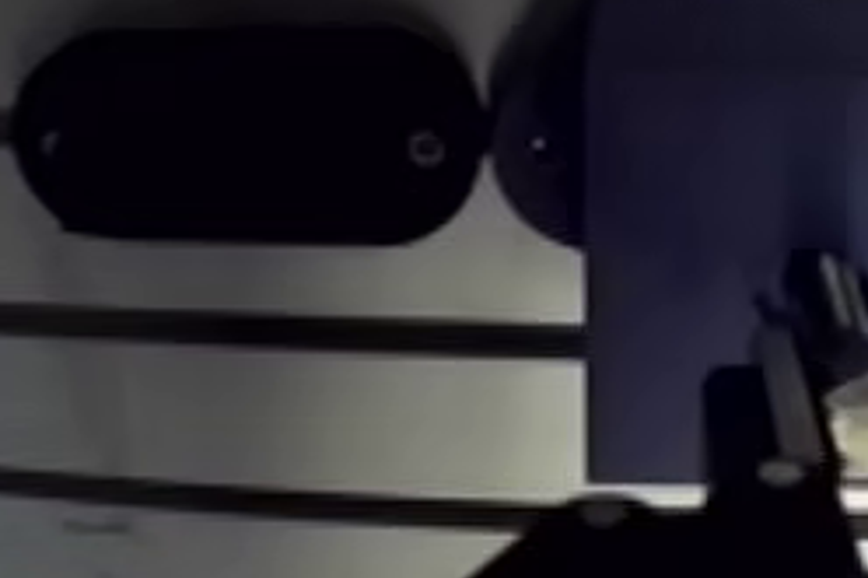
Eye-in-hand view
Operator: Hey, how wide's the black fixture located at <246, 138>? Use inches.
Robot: about 1.8 in
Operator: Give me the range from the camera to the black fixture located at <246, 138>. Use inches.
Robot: about 10.4 in
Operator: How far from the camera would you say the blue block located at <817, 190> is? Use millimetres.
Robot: about 205 mm
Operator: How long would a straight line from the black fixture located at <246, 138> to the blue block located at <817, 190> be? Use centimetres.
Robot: about 12.2 cm
